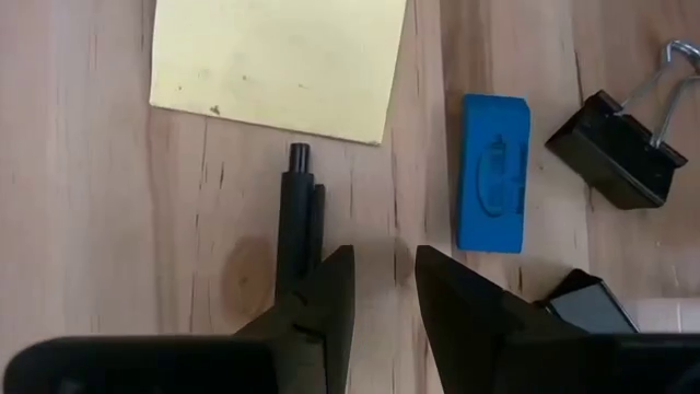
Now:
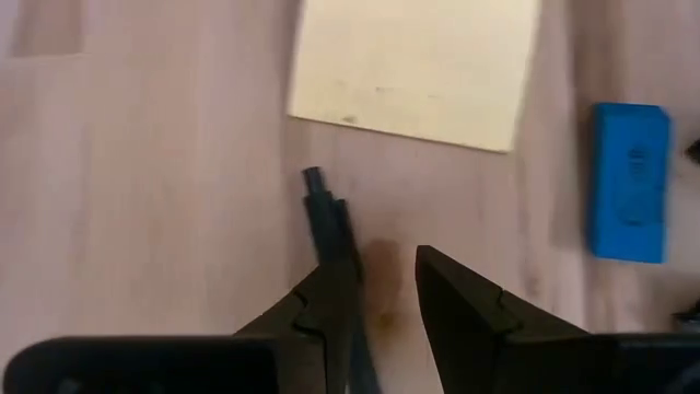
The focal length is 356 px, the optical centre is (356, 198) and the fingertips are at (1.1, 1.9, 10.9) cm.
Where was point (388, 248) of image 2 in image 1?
[258, 245]
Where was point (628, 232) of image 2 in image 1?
[490, 224]
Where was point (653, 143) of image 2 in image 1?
[515, 136]
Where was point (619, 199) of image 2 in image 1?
[481, 192]
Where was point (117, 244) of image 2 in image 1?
out of view
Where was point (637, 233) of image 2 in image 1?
[498, 225]
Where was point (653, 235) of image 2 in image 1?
[513, 227]
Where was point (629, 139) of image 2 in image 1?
[491, 131]
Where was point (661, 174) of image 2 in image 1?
[522, 166]
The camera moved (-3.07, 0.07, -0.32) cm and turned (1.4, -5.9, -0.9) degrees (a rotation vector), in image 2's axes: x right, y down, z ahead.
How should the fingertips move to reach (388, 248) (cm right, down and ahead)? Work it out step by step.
Same point in image 1: (258, 245)
Lens distortion: small
With the camera's turn undone = (258, 245) rotated by (-1.4, 5.9, 0.9) degrees = (295, 251)
Parallax in x = 295 - 388 = -93 px
Pixels from centre = 295 - 356 = -61 px
Depth = (focal length · move right - pixels from centre · move ahead) / parallax = (356 · (-3.07) - (-61) · (-0.32)) / (-93) = (-1092.92 - 19.52) / (-93) = -1112.44 / (-93) = 12.0 cm
Right of the camera = (x - centre x) · depth / focal length = (388 - 356) · 12.0 / 356 = 1.1 cm
Down from the camera = (y - centre y) · depth / focal length = (248 - 198) · 12.0 / 356 = 1.7 cm
From the fingertips = (right, down, depth) - fingertips = (1.1, 1.7, 12.0) - (1.1, 1.9, 10.9) = (0.0, -0.2, 1.1) cm
Is that point where the fingertips would close? maybe
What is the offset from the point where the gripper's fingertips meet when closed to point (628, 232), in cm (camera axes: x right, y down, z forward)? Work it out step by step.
Same point in image 1: (490, 224)
Lens distortion: small
With the camera's turn undone = (490, 224) rotated by (-1.4, 5.9, 0.9) degrees = (534, 237)
Parallax in x = 534 - 628 = -94 px
Pixels from centre = 534 - 356 = 178 px
Depth = (focal length · move right - pixels from centre · move ahead) / parallax = (356 · (-3.07) - 178 · (-0.32)) / (-94) = (-1092.92 - (-56.96)) / (-94) = -1035.96 / (-94) = 11.0 cm
Right of the camera = (x - centre x) · depth / focal length = (628 - 356) · 11.0 / 356 = 8.4 cm
Down from the camera = (y - centre y) · depth / focal length = (232 - 198) · 11.0 / 356 = 1.1 cm
From the fingertips = (right, down, depth) - fingertips = (8.4, 1.1, 11.0) - (1.1, 1.9, 10.9) = (7.3, -0.8, 0.1) cm
Is that point where the fingertips would close? no
